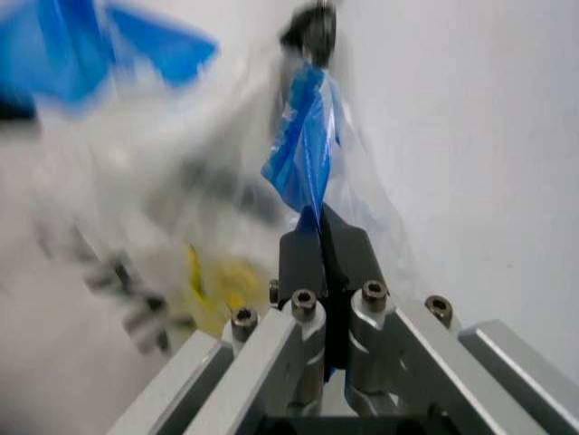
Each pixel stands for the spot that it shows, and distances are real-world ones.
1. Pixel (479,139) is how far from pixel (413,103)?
6.7 centimetres
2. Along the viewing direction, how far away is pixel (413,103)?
30.4 centimetres
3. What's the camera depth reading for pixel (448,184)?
29.2 centimetres
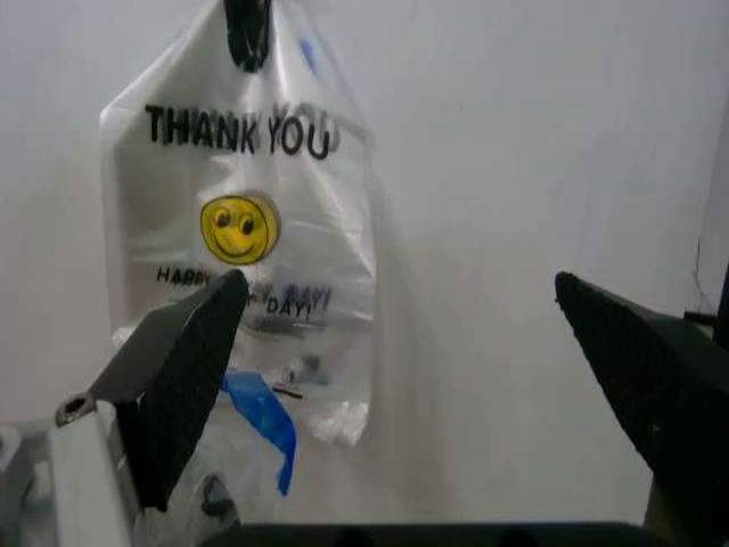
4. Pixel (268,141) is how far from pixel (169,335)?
35.6 centimetres
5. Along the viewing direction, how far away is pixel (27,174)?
48.2 centimetres
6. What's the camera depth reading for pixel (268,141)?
41.2 centimetres
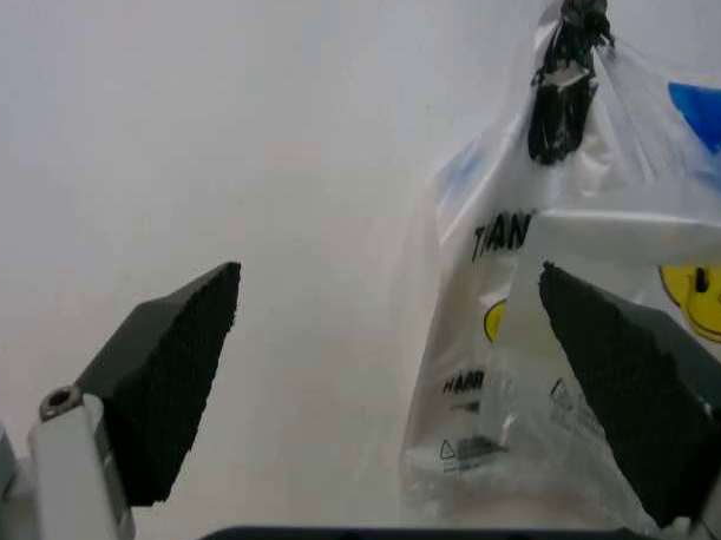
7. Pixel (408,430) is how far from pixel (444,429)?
4.8 centimetres
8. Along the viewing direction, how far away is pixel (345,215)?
42.0 centimetres
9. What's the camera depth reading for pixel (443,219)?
38.3 centimetres
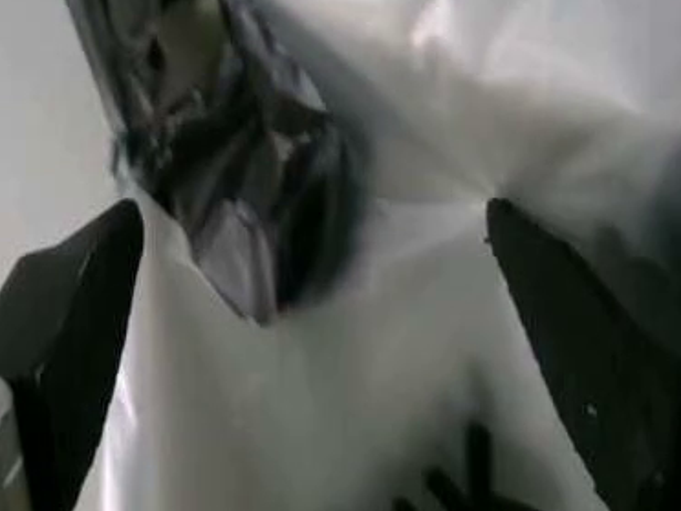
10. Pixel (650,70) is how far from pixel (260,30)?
8.6 centimetres
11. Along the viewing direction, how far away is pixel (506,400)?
14.9 centimetres
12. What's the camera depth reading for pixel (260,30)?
15.0 centimetres
